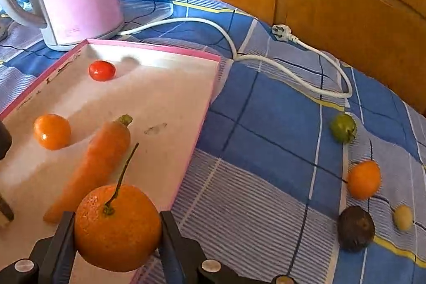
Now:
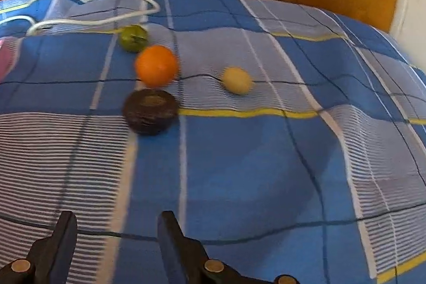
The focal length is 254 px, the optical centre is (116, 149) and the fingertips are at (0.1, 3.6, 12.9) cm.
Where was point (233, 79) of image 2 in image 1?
[403, 216]
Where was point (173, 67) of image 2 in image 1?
[376, 187]
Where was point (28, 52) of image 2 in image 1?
[238, 84]
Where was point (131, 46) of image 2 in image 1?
[341, 137]
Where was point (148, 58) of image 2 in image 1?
[364, 170]
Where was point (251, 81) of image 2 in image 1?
[411, 221]
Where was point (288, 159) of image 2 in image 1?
out of view
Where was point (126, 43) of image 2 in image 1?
[339, 132]
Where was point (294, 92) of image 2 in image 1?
[424, 240]
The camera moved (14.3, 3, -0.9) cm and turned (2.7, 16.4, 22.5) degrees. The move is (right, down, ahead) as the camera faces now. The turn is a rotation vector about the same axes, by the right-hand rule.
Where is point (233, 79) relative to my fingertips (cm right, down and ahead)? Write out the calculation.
Same point in image 1: (403, 216)
Lens distortion: too large to triangulate
Depth by eye ≈ 19.8 cm
Right of the camera ≈ 10.1 cm
Down from the camera ≈ -6.1 cm
From the fingertips = (right, down, depth) − fingertips = (10.1, -6.1, 19.8) − (0.1, 3.6, 12.9) = (10.0, -9.7, 6.9) cm
Would closing now pinch that exact spot? no
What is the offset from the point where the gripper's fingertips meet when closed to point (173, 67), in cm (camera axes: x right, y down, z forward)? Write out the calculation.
Same point in image 1: (376, 187)
Lens distortion: too large to triangulate
Depth by eye ≈ 21.2 cm
Right of the camera ≈ 5.1 cm
Down from the camera ≈ -7.2 cm
From the fingertips = (right, down, depth) − fingertips = (5.1, -7.2, 21.2) − (0.1, 3.6, 12.9) = (5.0, -10.8, 8.3) cm
Would closing now pinch that exact spot? no
